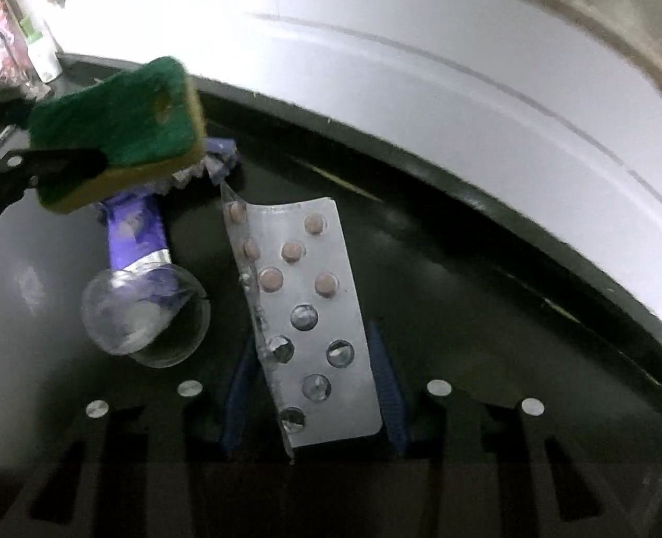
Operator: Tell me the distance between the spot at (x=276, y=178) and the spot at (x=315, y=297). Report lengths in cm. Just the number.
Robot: 15.1
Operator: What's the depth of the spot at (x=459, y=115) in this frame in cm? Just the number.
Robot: 15.6
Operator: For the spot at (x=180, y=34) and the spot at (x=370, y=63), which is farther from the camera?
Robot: spot at (x=180, y=34)
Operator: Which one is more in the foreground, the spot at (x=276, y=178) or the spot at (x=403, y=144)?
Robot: spot at (x=403, y=144)
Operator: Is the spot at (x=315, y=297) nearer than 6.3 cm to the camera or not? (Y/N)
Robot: N
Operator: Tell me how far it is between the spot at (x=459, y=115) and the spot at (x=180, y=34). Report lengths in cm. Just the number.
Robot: 25.7
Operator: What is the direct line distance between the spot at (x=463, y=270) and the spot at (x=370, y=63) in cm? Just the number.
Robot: 14.9
